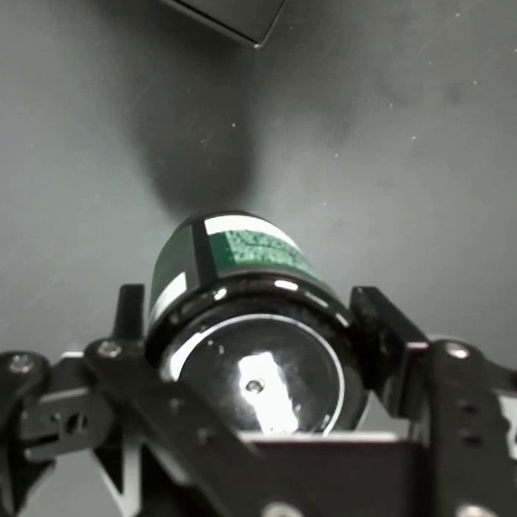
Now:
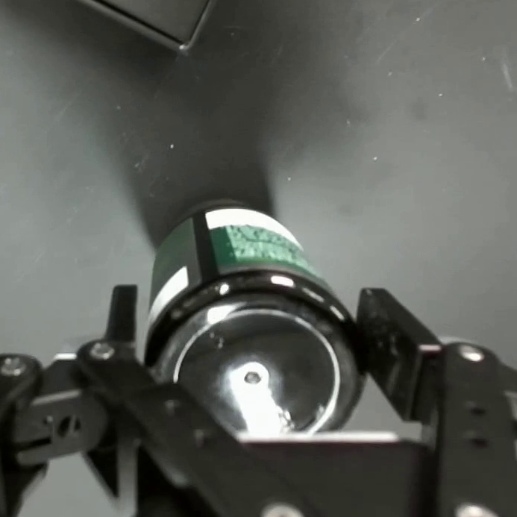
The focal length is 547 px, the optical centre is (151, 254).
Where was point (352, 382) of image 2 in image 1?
moved
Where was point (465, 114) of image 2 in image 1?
[496, 99]
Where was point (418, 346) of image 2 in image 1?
on the gripper
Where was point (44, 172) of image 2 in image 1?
[121, 147]
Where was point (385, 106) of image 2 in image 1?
[424, 92]
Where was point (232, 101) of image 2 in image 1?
[288, 87]
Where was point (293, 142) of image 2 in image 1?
[340, 122]
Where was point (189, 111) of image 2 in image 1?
[249, 95]
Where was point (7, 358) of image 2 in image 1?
on the gripper
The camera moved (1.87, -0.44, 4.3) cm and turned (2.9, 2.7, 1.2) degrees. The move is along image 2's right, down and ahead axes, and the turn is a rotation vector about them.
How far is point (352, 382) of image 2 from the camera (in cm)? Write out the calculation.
In image 1: it moved, so can't triangulate
Depth by eye ≈ 14.9 cm
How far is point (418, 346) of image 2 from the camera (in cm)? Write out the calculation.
In image 1: it moves with the camera, so can't triangulate
Depth by eye ≈ 12.9 cm
